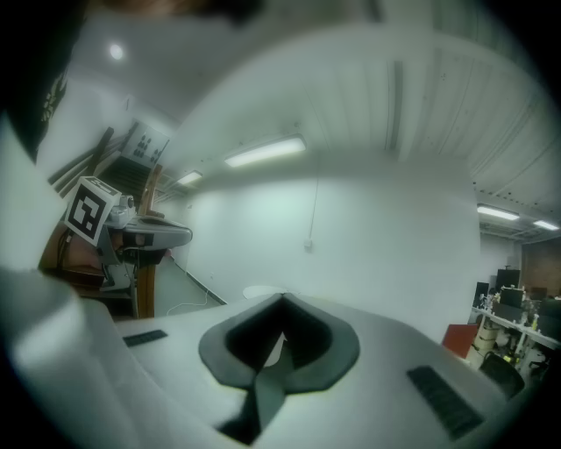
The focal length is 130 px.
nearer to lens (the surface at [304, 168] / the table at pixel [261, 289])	table at pixel [261, 289]
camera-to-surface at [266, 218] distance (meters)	1.95
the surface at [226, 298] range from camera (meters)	2.02
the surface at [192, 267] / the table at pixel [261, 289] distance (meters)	2.49
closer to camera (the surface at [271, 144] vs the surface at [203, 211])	surface at [271, 144]
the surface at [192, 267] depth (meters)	2.80
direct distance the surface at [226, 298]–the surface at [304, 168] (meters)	2.45
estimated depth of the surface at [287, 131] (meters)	1.48
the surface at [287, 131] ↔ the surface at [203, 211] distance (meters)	2.64
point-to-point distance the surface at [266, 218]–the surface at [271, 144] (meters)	1.02
